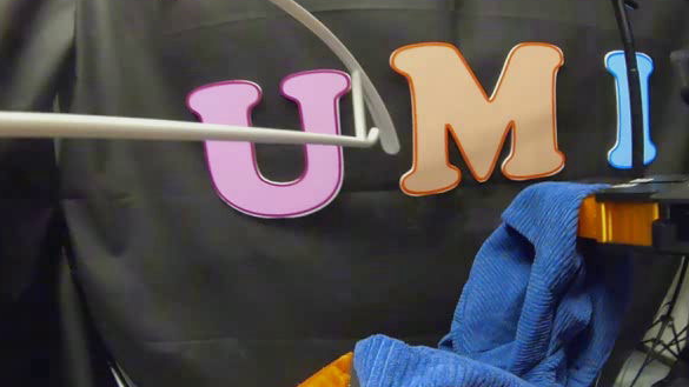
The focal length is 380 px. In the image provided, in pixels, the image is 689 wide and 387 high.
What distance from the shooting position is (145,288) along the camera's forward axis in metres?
0.699

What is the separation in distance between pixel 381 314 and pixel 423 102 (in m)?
0.449

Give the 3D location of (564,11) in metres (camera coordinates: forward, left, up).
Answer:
(0.604, -0.456, 0.437)

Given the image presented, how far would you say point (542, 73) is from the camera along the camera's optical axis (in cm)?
61.1

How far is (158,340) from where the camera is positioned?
700mm

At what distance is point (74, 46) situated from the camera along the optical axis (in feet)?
2.109

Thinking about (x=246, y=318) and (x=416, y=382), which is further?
(x=246, y=318)

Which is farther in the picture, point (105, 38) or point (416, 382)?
point (105, 38)

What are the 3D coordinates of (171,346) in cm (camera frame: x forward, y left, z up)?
(69.9, 38.2, -37.8)

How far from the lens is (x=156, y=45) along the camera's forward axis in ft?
2.132

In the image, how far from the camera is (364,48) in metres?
0.627

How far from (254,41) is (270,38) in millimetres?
30

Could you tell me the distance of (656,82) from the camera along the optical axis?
0.583m

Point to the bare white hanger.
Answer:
(87, 124)

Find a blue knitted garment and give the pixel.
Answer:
[529,298]

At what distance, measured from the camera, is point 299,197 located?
673 millimetres

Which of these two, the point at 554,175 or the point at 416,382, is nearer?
the point at 416,382

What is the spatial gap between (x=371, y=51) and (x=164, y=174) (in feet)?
1.550

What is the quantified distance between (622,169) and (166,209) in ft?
3.085
